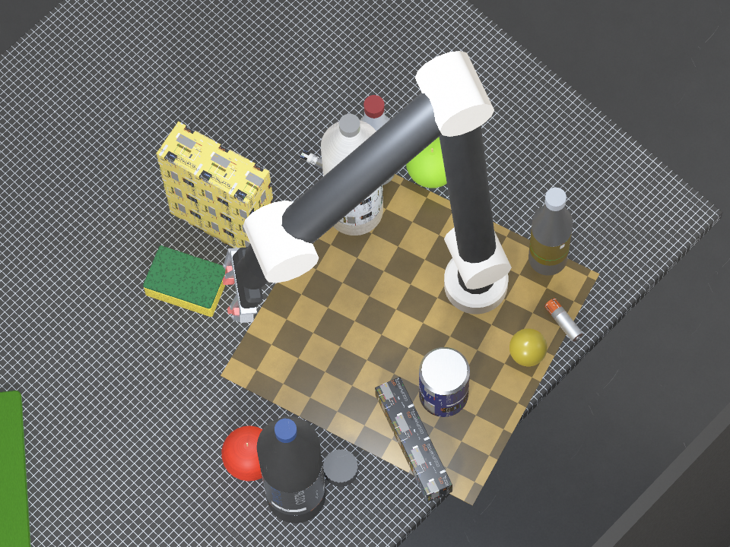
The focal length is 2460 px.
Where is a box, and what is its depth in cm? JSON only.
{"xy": [414, 440], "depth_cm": 361.7}
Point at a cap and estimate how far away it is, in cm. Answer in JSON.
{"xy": [341, 468], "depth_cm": 362.0}
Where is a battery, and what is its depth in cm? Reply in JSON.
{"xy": [563, 320], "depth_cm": 370.1}
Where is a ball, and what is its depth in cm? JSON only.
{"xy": [528, 347], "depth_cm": 364.9}
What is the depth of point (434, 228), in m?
3.783
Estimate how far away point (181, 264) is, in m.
3.727
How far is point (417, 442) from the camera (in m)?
3.616
